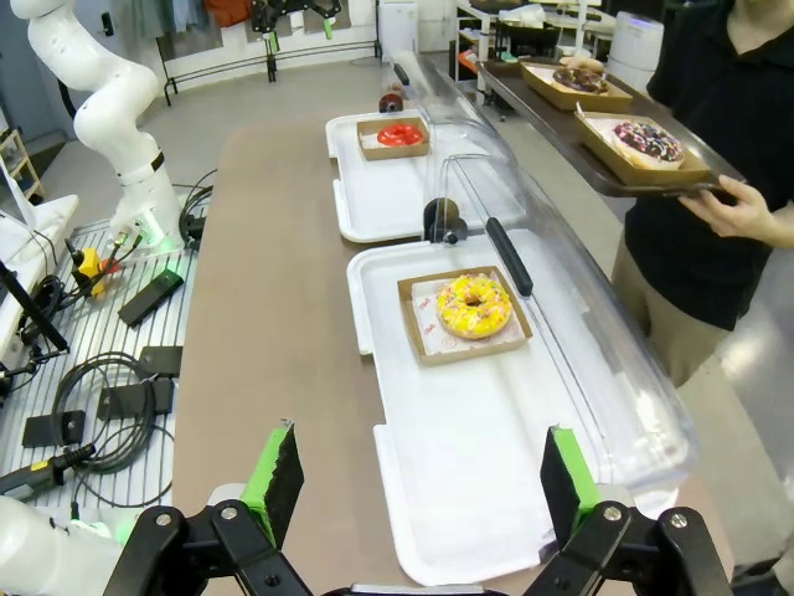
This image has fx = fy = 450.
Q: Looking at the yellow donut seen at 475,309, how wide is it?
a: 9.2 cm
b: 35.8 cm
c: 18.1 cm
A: a: 9.2 cm
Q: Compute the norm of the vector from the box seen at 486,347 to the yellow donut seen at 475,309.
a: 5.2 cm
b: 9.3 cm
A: a: 5.2 cm
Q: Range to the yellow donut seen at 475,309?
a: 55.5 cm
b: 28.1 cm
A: a: 55.5 cm
